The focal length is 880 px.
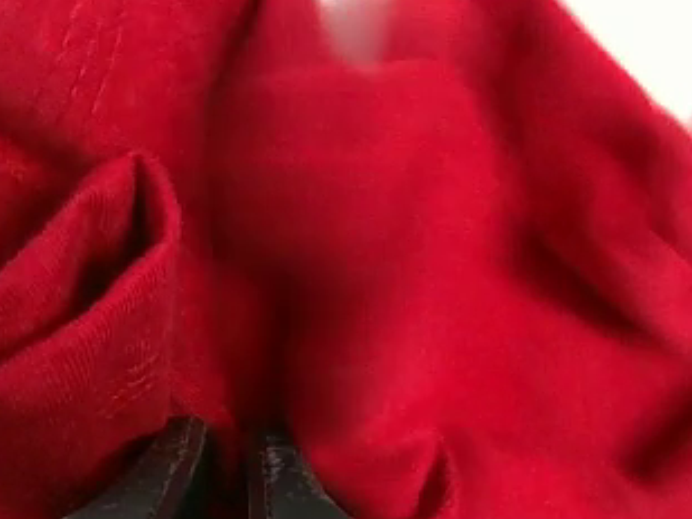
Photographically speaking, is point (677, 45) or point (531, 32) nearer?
point (531, 32)

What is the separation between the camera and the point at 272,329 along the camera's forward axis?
14.0 cm

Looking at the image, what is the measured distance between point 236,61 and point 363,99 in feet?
0.066

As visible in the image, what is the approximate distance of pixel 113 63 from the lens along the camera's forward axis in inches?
4.84

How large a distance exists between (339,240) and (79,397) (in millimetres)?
46

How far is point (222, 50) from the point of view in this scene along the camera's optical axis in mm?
134

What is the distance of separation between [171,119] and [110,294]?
28mm

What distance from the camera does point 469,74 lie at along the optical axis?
0.508ft

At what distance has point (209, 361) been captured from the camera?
13.8 centimetres

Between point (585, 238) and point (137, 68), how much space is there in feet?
0.289

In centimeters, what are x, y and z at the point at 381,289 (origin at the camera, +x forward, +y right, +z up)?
(13.8, 0.5, -0.5)

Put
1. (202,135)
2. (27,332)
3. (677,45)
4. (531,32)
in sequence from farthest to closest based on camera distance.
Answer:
1. (677,45)
2. (531,32)
3. (202,135)
4. (27,332)

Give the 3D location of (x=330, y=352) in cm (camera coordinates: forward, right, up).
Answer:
(13.6, -0.3, -1.5)

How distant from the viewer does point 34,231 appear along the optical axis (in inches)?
4.71

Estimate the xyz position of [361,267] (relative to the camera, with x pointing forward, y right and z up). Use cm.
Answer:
(13.7, 0.2, -0.1)

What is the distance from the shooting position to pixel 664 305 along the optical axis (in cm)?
17.7

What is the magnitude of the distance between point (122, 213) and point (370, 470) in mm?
55

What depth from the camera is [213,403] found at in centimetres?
13.9

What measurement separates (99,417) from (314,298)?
3.8 cm

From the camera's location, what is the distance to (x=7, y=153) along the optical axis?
0.119 metres

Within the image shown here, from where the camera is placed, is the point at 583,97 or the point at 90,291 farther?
the point at 583,97

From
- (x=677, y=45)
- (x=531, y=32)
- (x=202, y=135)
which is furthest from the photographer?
(x=677, y=45)

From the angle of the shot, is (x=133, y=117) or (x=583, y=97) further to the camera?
(x=583, y=97)
